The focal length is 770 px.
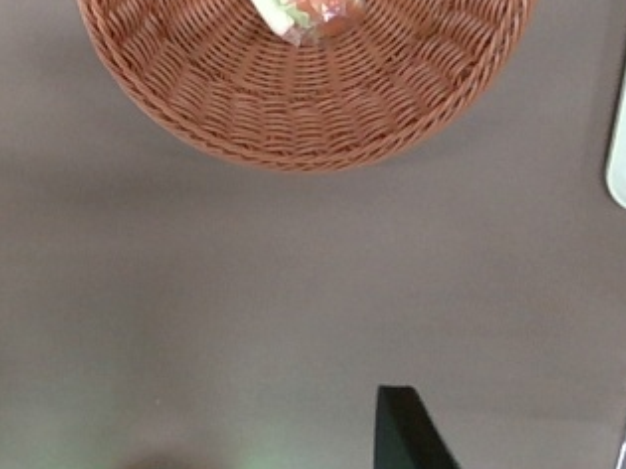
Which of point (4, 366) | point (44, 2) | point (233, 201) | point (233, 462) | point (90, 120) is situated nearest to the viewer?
point (44, 2)

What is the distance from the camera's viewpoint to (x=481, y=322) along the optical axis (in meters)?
0.66

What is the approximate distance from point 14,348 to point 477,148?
419 mm

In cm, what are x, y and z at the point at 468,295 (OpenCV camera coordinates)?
(12.2, 4.7, 64.7)

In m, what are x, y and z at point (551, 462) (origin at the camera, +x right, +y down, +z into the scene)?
(0.204, 0.195, 0.728)

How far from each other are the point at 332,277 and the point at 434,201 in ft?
0.33

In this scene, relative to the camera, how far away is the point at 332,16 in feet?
1.33

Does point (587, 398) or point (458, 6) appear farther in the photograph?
point (587, 398)

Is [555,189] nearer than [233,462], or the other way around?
[555,189]

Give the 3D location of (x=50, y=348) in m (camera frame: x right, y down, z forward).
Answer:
(-0.227, 0.099, 0.656)

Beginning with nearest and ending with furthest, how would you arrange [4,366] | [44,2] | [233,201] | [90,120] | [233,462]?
[44,2] → [90,120] → [233,201] → [4,366] → [233,462]

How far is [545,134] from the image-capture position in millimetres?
586

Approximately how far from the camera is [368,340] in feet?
2.18

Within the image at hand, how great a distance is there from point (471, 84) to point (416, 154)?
0.300ft

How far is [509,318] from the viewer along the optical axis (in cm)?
65.9

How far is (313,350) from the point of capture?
666 millimetres

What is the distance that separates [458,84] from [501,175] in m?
0.11

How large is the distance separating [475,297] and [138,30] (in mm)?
341

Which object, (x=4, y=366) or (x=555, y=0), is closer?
(x=555, y=0)

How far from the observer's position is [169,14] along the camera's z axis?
0.52m

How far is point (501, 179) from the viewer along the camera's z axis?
0.60m

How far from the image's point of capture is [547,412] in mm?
703

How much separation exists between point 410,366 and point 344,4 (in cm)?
36.1
